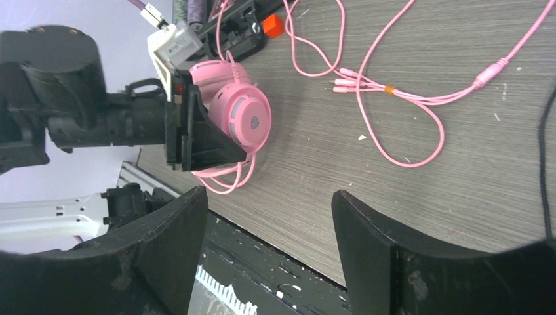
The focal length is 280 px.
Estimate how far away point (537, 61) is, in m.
0.273
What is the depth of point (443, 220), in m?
0.305
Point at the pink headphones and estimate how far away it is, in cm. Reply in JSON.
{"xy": [240, 114], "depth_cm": 35.6}
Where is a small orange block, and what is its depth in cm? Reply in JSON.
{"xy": [273, 23], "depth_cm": 47.2}
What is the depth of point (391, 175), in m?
0.345
